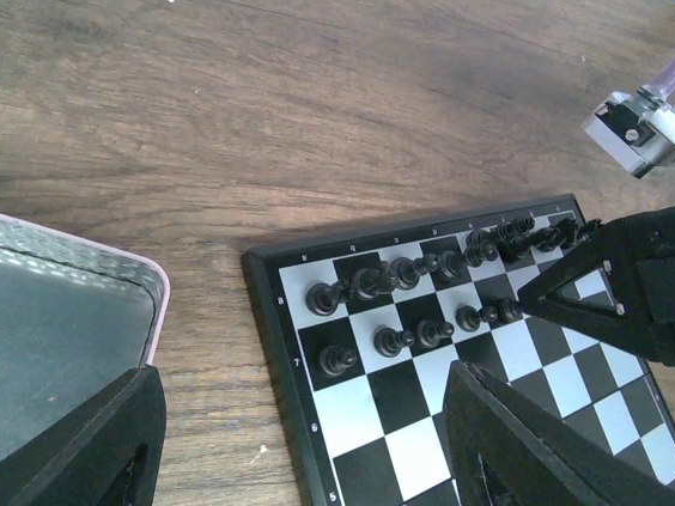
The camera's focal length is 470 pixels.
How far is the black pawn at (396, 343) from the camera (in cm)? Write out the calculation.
True size ~ 1.9 cm
Opposite edges: (373, 340), (410, 345)
Apparent size = sqrt((410 - 373)**2 + (345 - 340)**2) = 37 px
Depth = focal length * true size / apparent size = 470 * 1.9 / 37 = 24.1 cm
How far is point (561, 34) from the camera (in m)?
0.487
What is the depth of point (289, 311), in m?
0.242
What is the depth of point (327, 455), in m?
0.225
